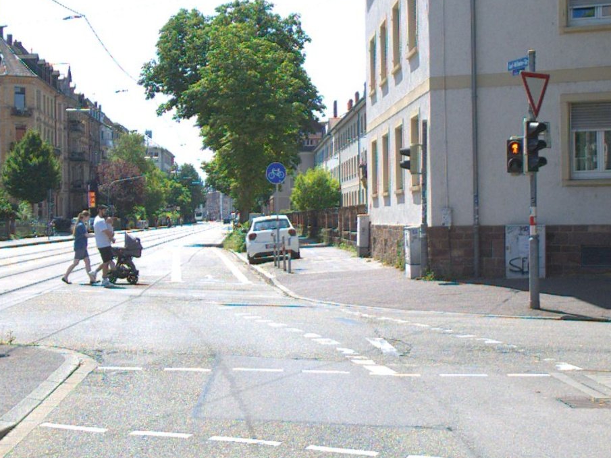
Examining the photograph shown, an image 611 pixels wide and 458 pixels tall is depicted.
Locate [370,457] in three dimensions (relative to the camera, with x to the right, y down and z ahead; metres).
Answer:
(0.42, 1.43, 7.17)

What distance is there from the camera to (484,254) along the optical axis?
23158 millimetres

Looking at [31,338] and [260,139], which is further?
[260,139]

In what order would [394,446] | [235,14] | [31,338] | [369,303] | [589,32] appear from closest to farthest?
[394,446]
[31,338]
[369,303]
[589,32]
[235,14]

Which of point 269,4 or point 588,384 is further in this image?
point 269,4

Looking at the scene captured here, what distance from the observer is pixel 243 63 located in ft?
170

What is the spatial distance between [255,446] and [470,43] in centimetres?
1708

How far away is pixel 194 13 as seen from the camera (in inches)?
2553

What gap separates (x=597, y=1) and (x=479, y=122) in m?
3.30

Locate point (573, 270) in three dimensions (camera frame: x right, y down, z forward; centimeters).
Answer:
(548, 82, 2264)

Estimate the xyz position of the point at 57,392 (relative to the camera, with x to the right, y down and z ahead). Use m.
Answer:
(-2.20, 1.38, 9.58)

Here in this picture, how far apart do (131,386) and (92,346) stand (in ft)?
8.90

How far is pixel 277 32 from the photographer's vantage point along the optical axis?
206ft

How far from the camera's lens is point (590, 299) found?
19163 millimetres

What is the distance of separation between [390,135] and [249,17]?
34299 mm

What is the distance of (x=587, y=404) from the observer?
952 centimetres

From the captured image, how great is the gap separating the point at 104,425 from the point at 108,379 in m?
2.13

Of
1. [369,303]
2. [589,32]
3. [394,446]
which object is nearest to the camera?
[394,446]

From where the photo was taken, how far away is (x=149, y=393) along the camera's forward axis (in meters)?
9.62

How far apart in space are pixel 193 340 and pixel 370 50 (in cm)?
2217

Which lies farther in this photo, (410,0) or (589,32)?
(410,0)

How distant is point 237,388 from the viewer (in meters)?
9.64

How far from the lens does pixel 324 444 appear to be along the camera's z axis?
756 centimetres
